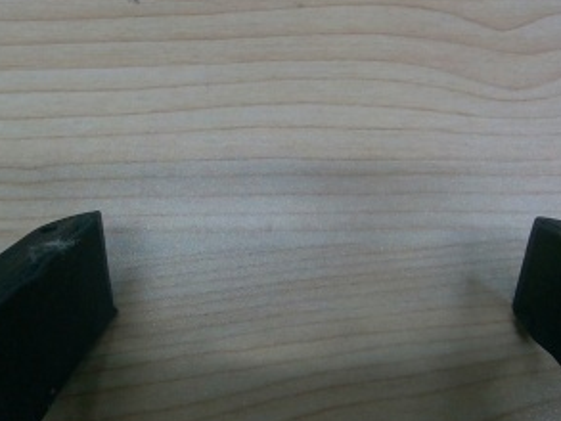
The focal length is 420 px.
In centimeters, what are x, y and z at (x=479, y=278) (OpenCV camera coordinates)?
(4.9, 1.7, 10.3)

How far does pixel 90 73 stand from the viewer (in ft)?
0.42

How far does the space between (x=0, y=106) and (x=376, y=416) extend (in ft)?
0.44

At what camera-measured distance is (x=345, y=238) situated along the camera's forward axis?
107 mm

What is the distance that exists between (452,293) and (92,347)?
0.09 m

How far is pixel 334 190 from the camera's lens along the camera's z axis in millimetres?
113

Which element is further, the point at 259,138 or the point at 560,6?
the point at 560,6

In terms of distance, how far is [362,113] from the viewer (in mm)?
124

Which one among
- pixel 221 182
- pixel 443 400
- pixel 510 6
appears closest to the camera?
pixel 443 400

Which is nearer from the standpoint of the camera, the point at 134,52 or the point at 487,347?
the point at 487,347

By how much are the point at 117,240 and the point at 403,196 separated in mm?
76

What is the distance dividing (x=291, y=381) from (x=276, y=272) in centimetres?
2.5

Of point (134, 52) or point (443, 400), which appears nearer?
point (443, 400)

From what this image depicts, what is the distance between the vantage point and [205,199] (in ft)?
0.36

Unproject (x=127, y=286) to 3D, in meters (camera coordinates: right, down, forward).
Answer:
(-0.038, 0.019, 0.101)

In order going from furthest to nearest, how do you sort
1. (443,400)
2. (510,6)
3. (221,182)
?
(510,6) > (221,182) > (443,400)

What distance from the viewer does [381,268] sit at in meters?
0.10

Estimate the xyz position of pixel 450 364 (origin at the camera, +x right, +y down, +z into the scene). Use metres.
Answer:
(0.039, 0.035, 0.094)

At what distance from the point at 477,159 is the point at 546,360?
0.177ft

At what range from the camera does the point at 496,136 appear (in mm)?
121

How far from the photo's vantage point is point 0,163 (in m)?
0.12

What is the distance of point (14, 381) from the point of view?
0.06 meters

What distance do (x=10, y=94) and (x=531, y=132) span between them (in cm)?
15.5
